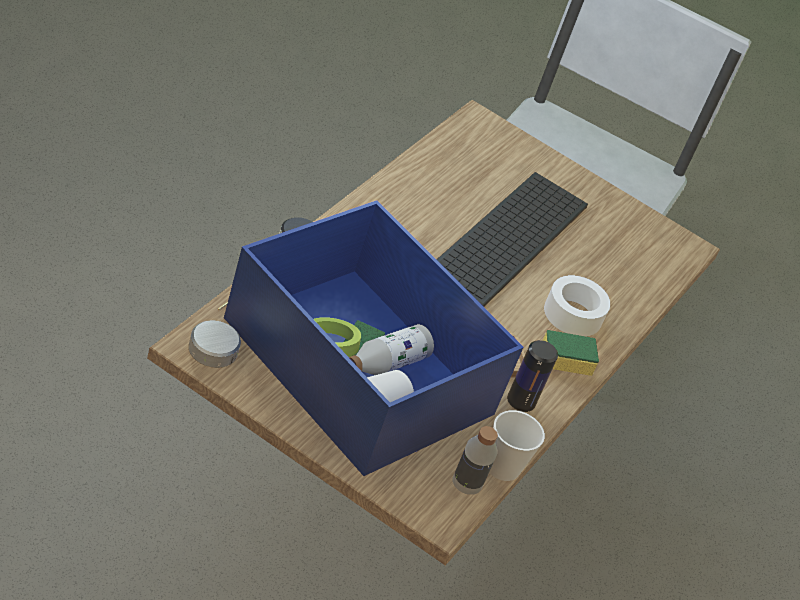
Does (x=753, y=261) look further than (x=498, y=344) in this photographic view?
Yes

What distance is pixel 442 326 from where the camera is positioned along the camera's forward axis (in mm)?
2927

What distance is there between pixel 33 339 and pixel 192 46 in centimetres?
125.2

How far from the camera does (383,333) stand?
9.609 feet

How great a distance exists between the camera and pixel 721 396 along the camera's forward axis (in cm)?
415.0

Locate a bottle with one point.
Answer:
(394, 350)

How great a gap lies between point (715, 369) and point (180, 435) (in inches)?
55.66

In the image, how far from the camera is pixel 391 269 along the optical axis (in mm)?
2988

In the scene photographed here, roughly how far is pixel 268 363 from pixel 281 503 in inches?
30.63

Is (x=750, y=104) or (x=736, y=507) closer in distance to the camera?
(x=736, y=507)

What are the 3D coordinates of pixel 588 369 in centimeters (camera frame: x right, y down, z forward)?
(34.1, 12.6, 302.3)

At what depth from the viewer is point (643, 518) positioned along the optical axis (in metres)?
3.78

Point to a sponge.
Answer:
(574, 352)

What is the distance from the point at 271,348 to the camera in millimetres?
2817

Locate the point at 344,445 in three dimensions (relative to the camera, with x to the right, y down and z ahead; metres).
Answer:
(-0.091, 0.238, 2.738)

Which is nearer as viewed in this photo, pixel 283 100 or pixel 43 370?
pixel 43 370

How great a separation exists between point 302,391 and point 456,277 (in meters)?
0.47

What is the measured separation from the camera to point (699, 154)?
16.063ft

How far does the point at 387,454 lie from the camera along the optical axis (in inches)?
107.27
